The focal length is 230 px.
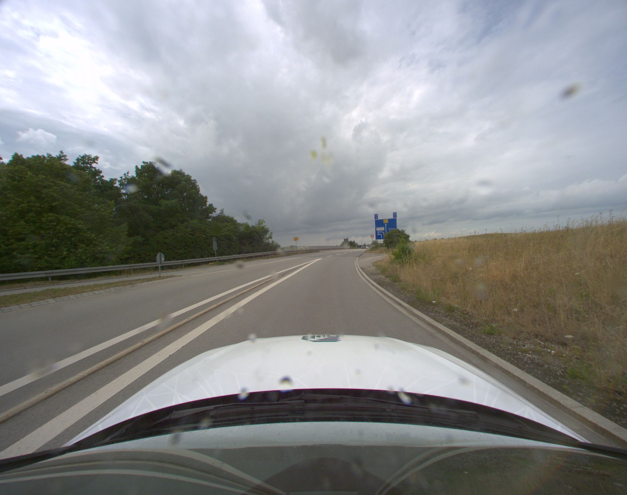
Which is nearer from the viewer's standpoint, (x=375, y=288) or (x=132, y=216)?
(x=375, y=288)

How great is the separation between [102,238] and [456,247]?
2336 cm

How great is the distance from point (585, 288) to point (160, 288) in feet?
40.7

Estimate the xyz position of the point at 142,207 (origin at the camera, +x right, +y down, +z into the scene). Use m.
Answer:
(-20.11, -4.43, 26.89)

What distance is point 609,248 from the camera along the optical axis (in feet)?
16.4

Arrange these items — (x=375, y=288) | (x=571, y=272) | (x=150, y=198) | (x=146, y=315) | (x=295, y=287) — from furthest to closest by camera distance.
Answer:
(x=150, y=198), (x=295, y=287), (x=375, y=288), (x=146, y=315), (x=571, y=272)

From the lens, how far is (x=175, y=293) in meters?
8.55

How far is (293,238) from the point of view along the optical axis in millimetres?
42433

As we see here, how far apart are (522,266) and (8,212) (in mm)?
25167

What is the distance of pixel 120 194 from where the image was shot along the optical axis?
80.2 feet

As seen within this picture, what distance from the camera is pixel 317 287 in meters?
8.85

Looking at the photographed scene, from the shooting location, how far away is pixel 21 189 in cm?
1468

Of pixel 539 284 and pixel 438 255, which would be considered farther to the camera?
pixel 438 255

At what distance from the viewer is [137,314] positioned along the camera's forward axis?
5.72 metres

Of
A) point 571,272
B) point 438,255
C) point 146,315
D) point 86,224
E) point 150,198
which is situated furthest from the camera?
point 150,198

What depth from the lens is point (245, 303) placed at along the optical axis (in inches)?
259

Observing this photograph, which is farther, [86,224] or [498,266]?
[86,224]

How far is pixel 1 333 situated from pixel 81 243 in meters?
15.3

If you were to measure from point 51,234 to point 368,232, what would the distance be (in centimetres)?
3665

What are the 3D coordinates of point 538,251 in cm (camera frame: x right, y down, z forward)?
(617, 14, 655)

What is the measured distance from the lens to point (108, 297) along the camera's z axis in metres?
7.89

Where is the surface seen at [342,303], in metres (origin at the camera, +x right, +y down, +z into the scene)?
(0.68, 1.55, 6.46)

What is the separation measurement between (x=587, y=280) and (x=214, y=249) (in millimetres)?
30918
